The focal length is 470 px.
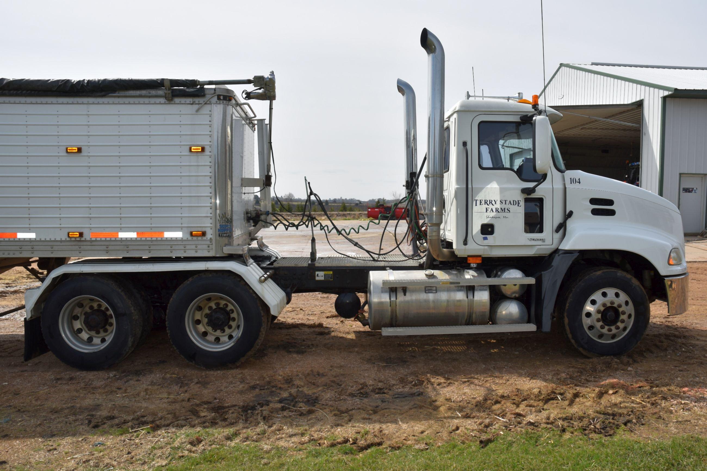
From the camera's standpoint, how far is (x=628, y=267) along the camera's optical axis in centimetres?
610

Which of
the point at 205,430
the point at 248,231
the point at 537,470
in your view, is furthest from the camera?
the point at 248,231

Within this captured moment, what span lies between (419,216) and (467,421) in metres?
2.94

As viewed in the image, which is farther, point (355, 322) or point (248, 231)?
point (355, 322)

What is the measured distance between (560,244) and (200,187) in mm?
4261

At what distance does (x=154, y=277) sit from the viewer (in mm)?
5793

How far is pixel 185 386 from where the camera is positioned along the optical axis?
16.8 ft

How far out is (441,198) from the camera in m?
5.63

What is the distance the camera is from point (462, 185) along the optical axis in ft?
18.4

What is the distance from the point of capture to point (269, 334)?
6914 millimetres

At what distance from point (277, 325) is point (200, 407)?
2918 millimetres

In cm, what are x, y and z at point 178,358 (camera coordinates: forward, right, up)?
(596, -220, -155)

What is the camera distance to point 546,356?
5953mm

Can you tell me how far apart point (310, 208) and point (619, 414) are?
413cm

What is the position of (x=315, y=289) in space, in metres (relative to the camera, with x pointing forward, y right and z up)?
(6.09, -0.48, -0.69)

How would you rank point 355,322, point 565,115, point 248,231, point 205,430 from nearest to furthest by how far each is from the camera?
point 205,430
point 248,231
point 355,322
point 565,115

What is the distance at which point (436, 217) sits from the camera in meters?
5.65

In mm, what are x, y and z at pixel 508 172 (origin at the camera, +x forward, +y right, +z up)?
(5633, 1840, 753)

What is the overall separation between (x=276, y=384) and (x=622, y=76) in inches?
804

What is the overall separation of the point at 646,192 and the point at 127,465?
6.12 metres

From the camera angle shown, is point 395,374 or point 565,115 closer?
point 395,374

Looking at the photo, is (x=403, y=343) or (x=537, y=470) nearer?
(x=537, y=470)

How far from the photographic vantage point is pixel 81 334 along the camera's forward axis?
220 inches
